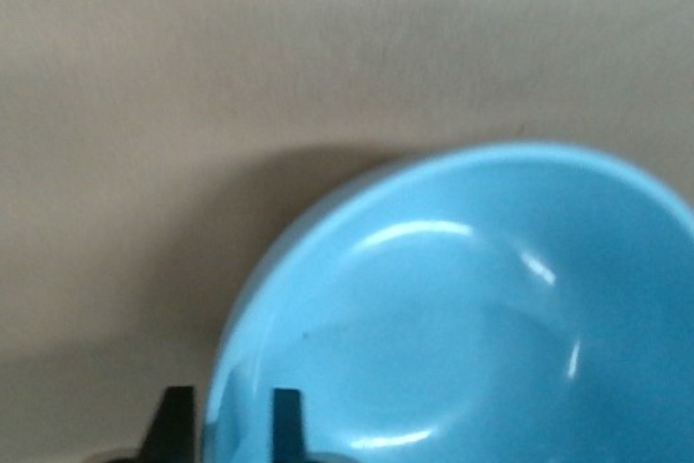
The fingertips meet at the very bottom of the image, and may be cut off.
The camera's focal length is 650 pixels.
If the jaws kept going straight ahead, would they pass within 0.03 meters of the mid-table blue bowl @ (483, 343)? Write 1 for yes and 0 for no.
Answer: 0
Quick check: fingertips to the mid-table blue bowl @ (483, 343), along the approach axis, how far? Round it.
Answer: Along the gripper's pointing direction, the mid-table blue bowl @ (483, 343) lies ahead of the fingertips by 3 centimeters.
